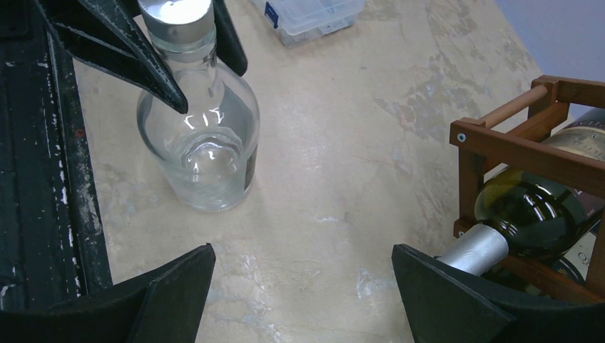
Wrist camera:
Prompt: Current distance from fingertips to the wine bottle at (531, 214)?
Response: ~18.3 centimetres

